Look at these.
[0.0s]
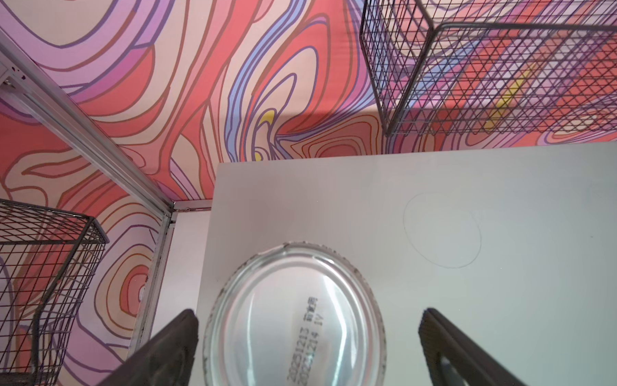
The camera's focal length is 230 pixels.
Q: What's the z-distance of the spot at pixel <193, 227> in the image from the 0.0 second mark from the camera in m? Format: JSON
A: {"answer_m": 0.562}
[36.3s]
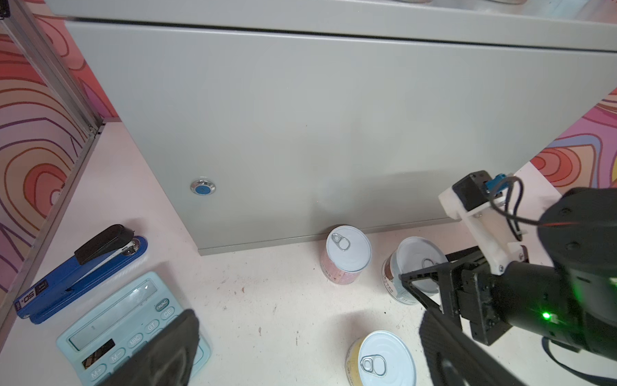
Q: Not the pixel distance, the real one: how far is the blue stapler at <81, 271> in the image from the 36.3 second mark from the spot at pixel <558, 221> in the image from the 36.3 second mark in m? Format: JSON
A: {"answer_m": 0.525}
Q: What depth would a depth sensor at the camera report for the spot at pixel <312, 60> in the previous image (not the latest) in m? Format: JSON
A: {"answer_m": 0.341}
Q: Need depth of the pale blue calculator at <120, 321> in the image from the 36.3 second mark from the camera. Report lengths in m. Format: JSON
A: {"answer_m": 0.305}
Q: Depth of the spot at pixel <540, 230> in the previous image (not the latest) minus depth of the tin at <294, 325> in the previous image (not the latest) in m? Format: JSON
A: {"answer_m": 0.096}
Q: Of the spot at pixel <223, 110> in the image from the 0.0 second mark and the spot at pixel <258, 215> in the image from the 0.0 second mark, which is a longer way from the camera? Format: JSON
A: {"answer": "spot at pixel <223, 110> in the image from the 0.0 second mark"}
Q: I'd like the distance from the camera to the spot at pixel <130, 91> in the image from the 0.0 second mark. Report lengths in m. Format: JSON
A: {"answer_m": 0.354}
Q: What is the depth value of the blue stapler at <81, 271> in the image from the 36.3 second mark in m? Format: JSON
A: {"answer_m": 0.326}
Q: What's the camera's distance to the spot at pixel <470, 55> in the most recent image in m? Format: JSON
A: {"answer_m": 0.202}
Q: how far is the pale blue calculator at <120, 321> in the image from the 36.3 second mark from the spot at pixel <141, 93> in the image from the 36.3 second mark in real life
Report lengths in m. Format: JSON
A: {"answer_m": 0.291}
